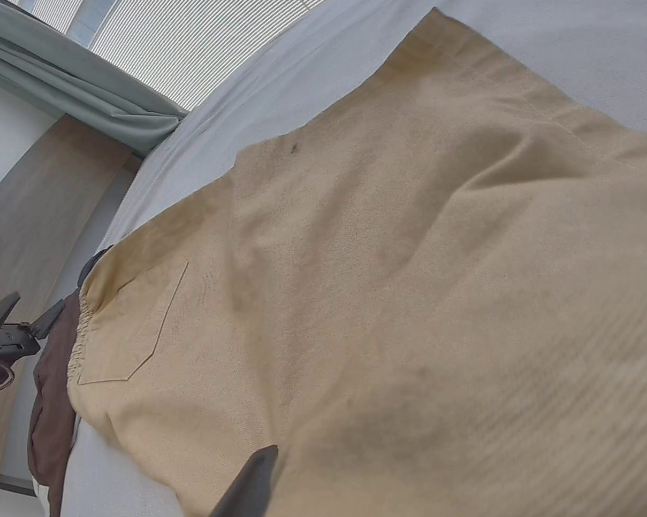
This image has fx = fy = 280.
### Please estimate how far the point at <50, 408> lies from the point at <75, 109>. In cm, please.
about 121.3 cm

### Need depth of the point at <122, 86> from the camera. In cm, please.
about 90.5 cm

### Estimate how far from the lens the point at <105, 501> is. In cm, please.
about 14.0 cm

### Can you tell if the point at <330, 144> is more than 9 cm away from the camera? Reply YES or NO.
YES

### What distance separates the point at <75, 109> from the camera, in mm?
about 834 mm

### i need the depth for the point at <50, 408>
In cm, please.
about 26.9 cm

